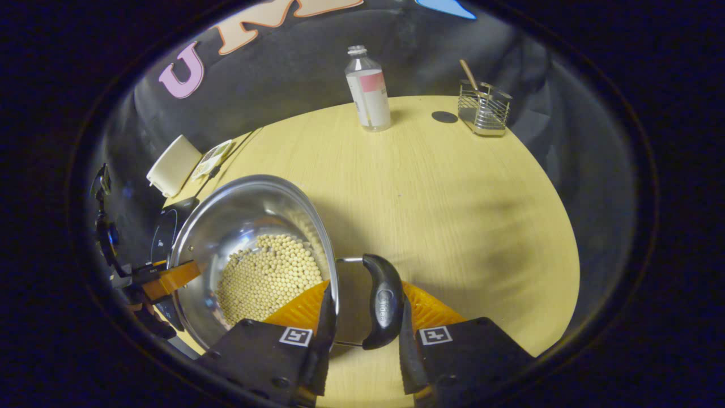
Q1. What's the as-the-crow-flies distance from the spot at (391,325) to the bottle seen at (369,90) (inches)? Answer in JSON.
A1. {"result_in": 13.1}

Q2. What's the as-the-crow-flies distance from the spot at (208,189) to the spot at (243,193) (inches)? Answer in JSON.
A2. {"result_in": 12.3}

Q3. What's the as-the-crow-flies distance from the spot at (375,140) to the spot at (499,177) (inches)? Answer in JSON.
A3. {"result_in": 8.8}

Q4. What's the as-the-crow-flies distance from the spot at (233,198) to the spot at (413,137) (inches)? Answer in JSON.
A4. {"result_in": 11.9}

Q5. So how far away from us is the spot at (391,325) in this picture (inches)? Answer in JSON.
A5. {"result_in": 3.4}

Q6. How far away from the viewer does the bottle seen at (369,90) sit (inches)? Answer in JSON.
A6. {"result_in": 9.4}

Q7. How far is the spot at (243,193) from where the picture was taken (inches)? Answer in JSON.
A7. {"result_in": 7.5}

